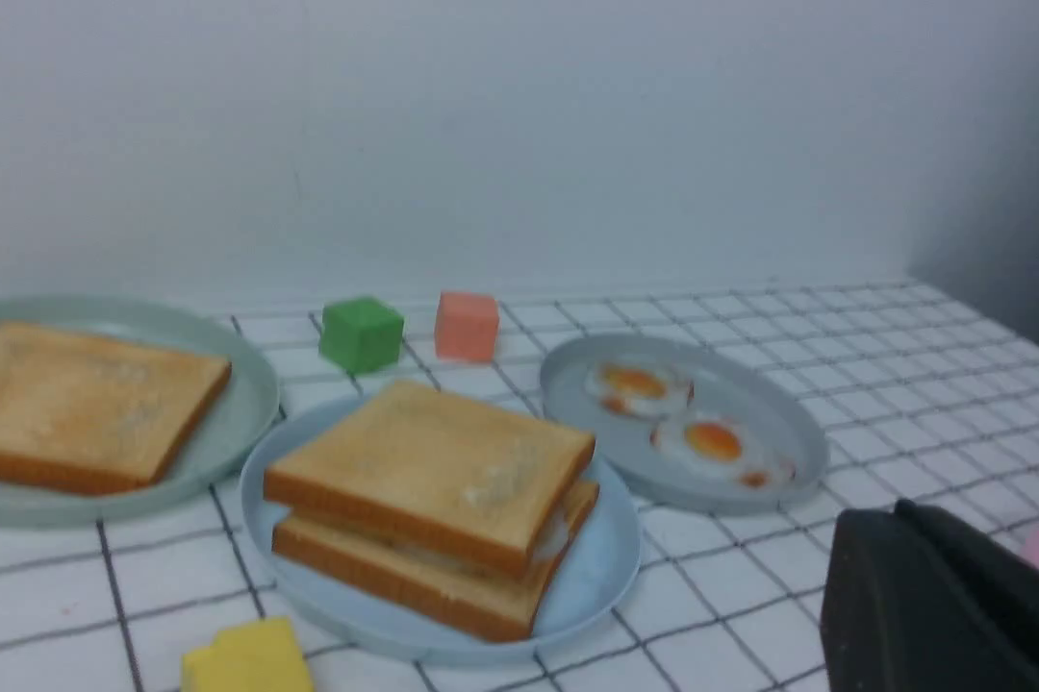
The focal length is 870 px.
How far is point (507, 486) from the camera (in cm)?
38.5
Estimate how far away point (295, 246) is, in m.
0.565
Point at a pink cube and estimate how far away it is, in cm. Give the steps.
Location: (465, 334)
Opposite edges: (463, 359), (470, 293)
Apparent span = sqrt((470 - 463)^2 + (359 - 293)^2) = 66 px
Real span: about 4.5 cm
Depth = focal length * real span / apparent span = 870 * 4.5 / 66 = 59.3 cm
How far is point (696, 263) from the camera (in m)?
0.771
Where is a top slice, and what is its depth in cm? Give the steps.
Location: (447, 472)
Opposite edges: (323, 435), (556, 506)
Apparent span = sqrt((556 - 323)^2 + (506 - 435)^2) = 244 px
Real span: about 11.1 cm
Depth = focal length * real span / apparent span = 870 * 11.1 / 244 = 39.6 cm
